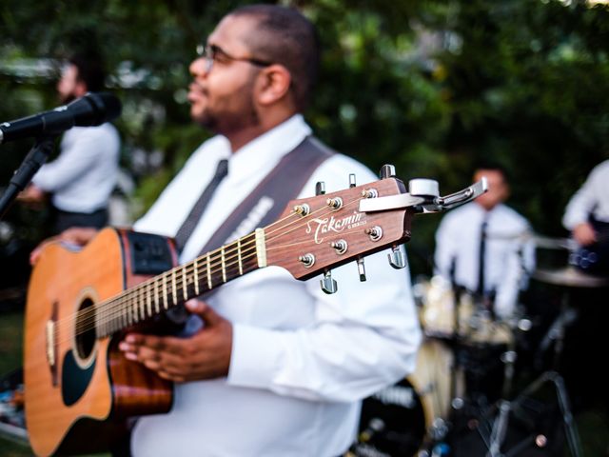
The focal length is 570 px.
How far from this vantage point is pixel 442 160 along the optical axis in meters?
5.49

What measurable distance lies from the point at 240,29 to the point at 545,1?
156 centimetres

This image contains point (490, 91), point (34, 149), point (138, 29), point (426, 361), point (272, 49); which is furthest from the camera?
point (490, 91)

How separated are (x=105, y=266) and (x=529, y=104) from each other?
5156 millimetres

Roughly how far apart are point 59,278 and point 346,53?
4.05 m

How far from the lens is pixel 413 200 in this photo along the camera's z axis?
3.18 ft

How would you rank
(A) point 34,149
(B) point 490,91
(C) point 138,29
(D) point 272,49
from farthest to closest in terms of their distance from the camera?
(B) point 490,91 → (C) point 138,29 → (D) point 272,49 → (A) point 34,149

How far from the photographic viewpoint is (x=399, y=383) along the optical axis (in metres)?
3.58

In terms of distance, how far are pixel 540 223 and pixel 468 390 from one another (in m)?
2.51

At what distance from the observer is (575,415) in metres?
4.41

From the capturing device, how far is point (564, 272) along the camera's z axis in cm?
359

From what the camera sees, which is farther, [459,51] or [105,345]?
[459,51]

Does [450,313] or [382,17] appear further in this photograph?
[382,17]

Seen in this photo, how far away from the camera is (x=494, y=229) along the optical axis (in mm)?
4719

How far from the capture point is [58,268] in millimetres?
2127

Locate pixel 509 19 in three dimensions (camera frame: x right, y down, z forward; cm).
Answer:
(123, -125, 341)

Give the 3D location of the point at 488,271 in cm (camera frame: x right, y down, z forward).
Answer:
(147, 35, 455)

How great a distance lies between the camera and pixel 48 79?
4.12 meters

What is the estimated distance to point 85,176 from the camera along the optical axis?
404 centimetres

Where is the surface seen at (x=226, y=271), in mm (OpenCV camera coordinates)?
(-174, 97, 1275)

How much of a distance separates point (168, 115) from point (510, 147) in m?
3.52

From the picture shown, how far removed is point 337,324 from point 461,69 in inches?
169

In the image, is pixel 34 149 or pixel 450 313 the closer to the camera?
pixel 34 149
